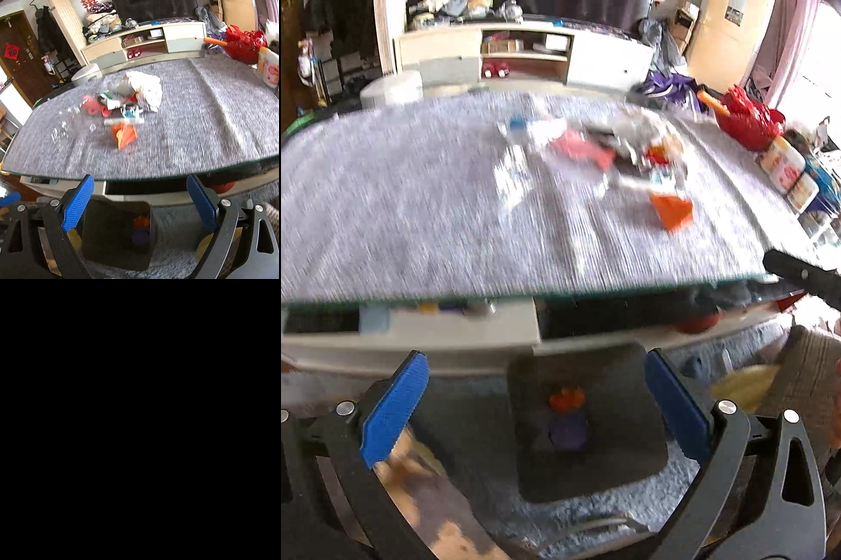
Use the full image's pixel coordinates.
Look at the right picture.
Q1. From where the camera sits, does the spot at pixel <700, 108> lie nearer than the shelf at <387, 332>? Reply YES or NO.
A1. NO

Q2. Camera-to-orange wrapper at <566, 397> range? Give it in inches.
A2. 12.0in

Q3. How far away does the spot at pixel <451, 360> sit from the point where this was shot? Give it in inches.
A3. 14.9in

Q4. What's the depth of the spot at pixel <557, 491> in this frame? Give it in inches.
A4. 9.3in

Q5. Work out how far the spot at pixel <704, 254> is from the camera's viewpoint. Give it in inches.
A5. 9.7in

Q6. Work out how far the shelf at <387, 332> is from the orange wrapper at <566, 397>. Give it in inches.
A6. 9.9in

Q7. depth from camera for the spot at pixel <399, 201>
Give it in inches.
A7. 8.5in

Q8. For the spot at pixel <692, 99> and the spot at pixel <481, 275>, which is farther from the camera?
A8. The spot at pixel <692, 99>

